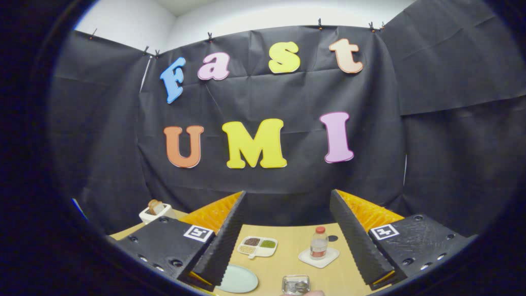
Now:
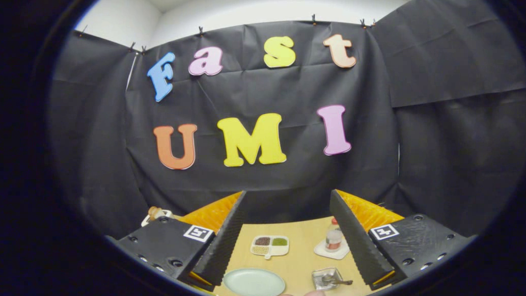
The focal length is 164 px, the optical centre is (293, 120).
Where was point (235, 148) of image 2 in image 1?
[238, 150]
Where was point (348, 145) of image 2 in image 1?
[350, 154]
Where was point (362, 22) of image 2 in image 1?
[370, 26]
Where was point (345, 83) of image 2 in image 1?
[351, 89]
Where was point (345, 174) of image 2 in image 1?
[348, 182]
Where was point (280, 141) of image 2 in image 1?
[281, 146]
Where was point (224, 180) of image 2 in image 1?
[227, 181]
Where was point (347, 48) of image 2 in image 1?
[353, 52]
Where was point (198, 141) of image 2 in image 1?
[204, 142]
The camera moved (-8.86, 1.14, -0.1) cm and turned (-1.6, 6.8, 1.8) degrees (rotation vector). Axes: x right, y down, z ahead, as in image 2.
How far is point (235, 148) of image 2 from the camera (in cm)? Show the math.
In image 1: (238, 150)
Lens distortion: too large to triangulate
Depth by eye ≈ 79.3 cm
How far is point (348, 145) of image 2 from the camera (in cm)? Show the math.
In image 1: (350, 154)
Lens distortion: too large to triangulate
Depth by eye ≈ 87.1 cm
